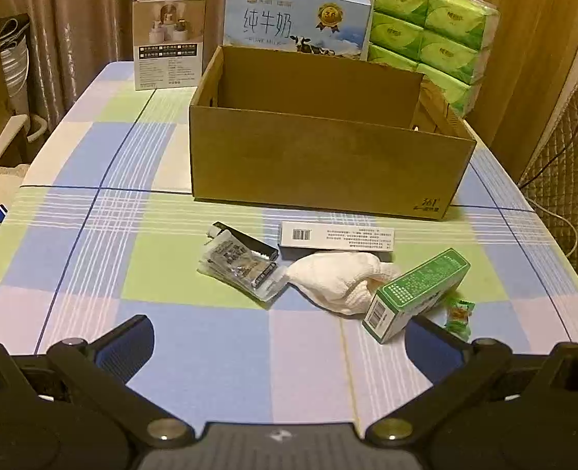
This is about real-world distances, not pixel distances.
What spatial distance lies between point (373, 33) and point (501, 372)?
87.4 cm

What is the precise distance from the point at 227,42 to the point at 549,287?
70.5 cm

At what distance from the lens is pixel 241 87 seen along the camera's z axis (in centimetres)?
57.8

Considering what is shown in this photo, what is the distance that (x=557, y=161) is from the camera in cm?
88.3

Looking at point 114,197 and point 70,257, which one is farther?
point 114,197

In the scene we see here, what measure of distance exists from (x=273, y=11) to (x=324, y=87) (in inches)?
8.29

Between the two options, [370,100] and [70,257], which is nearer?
[70,257]

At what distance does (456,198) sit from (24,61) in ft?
5.333

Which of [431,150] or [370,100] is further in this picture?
[370,100]

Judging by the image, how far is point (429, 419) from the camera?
0.063 metres

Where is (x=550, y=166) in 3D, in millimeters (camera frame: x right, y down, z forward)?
(757, -191, 910)

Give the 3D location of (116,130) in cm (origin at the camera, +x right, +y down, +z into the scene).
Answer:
(-27.9, -16.8, 56.2)

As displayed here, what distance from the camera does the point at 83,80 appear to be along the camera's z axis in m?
1.486

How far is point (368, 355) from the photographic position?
13.62 inches

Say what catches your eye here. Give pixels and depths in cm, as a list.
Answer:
- white cloth [340,279]: 35.0 cm
- open brown cardboard box [327,156]: 42.6 cm
- white product box [170,37]: 60.9 cm
- small green candy wrapper [458,313]: 37.5 cm
- long white carton [337,236]: 40.8 cm
- blue milk carton [296,19]: 64.2 cm

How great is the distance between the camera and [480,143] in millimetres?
694

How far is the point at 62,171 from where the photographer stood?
476 millimetres

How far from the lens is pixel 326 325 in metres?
0.365
